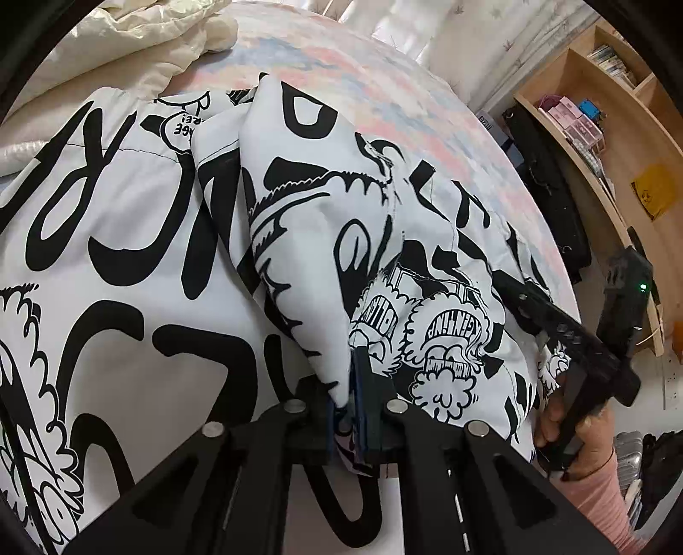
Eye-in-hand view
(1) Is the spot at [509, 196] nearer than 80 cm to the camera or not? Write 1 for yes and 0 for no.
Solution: 1
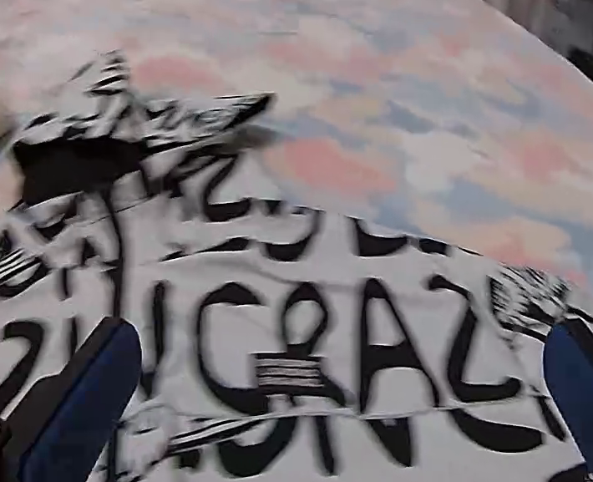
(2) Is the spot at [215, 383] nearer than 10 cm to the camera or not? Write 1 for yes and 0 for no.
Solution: 0
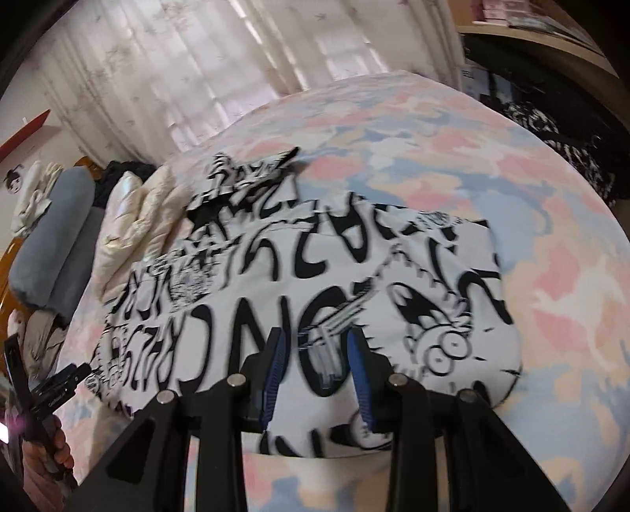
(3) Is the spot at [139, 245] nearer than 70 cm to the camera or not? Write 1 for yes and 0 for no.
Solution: 1
